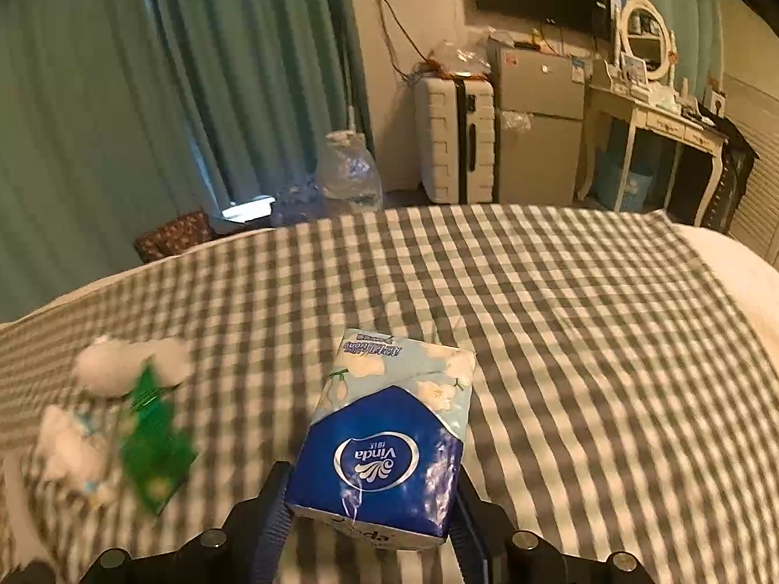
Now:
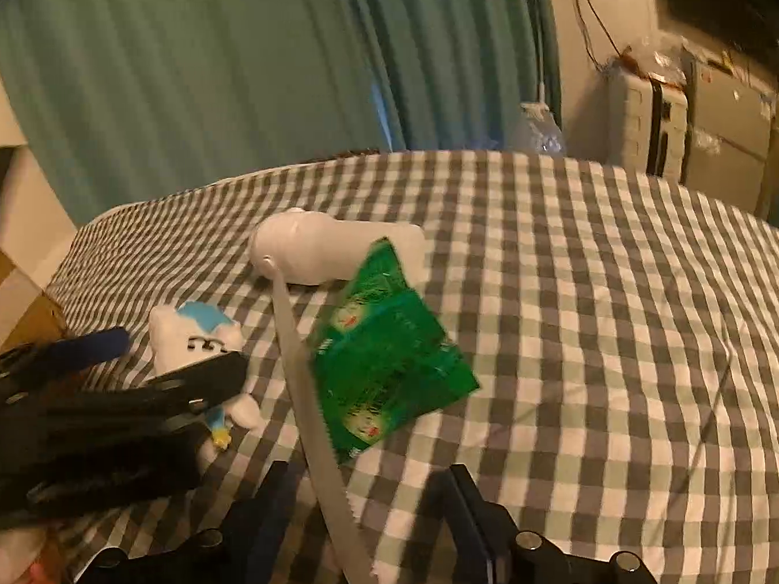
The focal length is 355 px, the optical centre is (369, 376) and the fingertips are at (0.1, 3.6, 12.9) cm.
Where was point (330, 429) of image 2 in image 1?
[142, 497]
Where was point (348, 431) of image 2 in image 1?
[148, 496]
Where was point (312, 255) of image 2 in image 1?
[114, 376]
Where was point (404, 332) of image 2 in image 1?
[156, 433]
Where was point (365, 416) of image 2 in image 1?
[155, 488]
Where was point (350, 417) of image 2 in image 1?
[148, 486]
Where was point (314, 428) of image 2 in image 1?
[137, 498]
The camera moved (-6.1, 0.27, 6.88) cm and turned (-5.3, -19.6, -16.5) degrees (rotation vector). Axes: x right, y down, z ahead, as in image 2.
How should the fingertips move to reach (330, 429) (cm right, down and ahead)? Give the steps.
Match in image 1: (142, 497)
Lens distortion: too large to triangulate
Depth by eye ≈ 13.0 cm
Right of the camera = (x − centre x) × depth ÷ focal length = (330 − 369) × 13.0 ÷ 355 = -1.4 cm
Down from the camera = (y − centre y) × depth ÷ focal length = (429 − 376) × 13.0 ÷ 355 = 1.9 cm
Offset = (right, down, depth) − fingertips = (-1.4, 1.9, 13.0) − (0.1, 3.6, 12.9) = (-1.5, -1.7, 0.1) cm
Between the fingers? maybe
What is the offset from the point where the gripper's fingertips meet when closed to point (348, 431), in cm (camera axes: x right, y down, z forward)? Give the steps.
Match in image 1: (148, 496)
Lens distortion: too large to triangulate
Depth by eye ≈ 12.7 cm
Right of the camera = (x − centre x) × depth ÷ focal length = (348 − 369) × 12.7 ÷ 355 = -0.8 cm
Down from the camera = (y − centre y) × depth ÷ focal length = (431 − 376) × 12.7 ÷ 355 = 2.0 cm
Offset = (right, down, depth) − fingertips = (-0.8, 2.0, 12.7) − (0.1, 3.6, 12.9) = (-0.9, -1.6, -0.2) cm
Between the fingers? maybe
